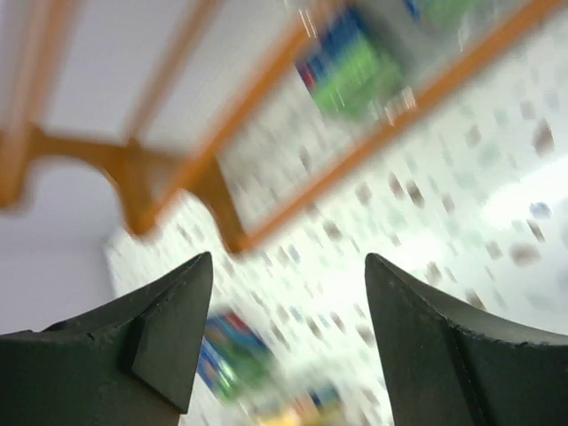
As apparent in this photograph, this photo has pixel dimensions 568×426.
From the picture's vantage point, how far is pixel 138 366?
77mm

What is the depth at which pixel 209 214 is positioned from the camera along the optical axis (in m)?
0.61

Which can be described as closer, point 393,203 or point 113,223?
point 393,203

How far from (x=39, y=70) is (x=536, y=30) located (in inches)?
18.62

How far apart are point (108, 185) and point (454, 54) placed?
0.67 m

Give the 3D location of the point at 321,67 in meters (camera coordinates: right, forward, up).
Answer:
(0.029, 0.330, 0.144)

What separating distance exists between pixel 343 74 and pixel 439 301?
271 mm

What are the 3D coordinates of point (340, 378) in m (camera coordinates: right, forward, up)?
(0.060, 0.424, -0.195)

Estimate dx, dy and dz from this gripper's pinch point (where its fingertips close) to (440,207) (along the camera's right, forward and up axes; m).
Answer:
(0.148, 0.191, 0.029)

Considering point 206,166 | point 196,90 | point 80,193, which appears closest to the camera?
point 206,166

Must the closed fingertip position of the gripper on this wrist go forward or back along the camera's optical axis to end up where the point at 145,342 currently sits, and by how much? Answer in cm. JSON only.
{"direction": "back", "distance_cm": 6.8}

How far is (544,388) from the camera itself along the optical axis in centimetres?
4.9

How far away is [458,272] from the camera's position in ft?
1.08

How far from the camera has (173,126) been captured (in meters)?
0.53

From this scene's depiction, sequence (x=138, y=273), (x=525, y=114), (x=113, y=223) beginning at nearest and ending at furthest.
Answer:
1. (x=525, y=114)
2. (x=138, y=273)
3. (x=113, y=223)

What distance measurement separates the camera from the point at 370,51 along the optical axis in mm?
300

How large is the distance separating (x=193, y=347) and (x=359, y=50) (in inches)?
11.07

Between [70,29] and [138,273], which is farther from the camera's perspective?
[138,273]

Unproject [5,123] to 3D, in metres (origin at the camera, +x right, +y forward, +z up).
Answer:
(-0.305, 0.369, 0.101)

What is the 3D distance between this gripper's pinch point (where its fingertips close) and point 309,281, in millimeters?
314

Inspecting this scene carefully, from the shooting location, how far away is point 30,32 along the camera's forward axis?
1.023 ft

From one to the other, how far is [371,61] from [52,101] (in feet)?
1.33

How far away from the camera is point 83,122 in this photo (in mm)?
490

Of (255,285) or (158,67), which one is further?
(255,285)

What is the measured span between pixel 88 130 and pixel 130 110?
8.5 cm

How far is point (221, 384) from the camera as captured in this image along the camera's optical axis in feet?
1.54

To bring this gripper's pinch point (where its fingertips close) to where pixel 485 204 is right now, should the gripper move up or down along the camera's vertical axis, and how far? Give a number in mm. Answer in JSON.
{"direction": "up", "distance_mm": 30}
